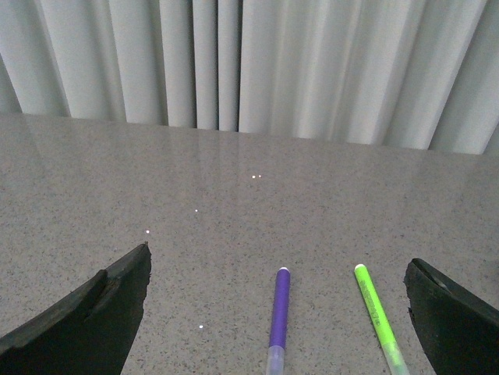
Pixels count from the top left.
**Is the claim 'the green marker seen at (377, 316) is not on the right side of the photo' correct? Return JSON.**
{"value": "no"}

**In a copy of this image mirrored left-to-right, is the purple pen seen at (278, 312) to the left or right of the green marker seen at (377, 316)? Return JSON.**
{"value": "right"}

